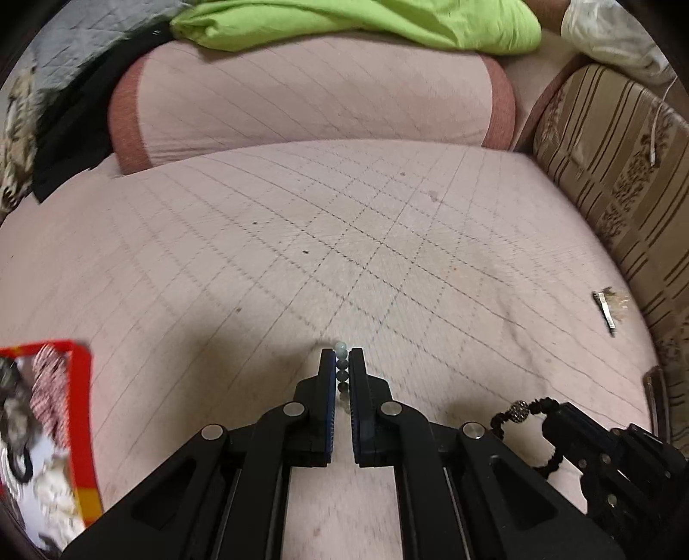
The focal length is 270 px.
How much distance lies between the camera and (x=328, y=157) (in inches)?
12.74

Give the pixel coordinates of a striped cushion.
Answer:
[625,172]

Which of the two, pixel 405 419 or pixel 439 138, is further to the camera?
pixel 439 138

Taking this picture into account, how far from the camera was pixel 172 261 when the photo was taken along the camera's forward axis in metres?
0.213

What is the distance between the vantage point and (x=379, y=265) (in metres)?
0.229

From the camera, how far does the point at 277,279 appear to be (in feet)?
0.696

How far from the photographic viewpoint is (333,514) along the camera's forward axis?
0.122 m

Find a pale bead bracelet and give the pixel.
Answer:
[342,366]

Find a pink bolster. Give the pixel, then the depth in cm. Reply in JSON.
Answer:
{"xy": [302, 95], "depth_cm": 31.6}

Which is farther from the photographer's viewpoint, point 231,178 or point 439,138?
point 439,138

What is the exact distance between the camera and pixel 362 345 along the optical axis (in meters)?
0.190

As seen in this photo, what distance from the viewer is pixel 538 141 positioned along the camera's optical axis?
392mm

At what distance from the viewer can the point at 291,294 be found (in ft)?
0.676

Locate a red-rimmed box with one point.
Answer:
(82, 413)

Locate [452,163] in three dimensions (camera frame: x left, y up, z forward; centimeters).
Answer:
(-16.9, 19.1, 35.0)

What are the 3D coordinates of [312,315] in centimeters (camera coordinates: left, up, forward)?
(2.2, -2.1, 19.8)

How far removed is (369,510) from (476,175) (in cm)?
42.0

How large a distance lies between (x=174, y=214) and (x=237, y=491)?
292 millimetres

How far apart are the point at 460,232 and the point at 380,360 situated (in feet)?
0.546

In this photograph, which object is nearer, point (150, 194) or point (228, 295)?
point (228, 295)

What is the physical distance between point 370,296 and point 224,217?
0.168 metres
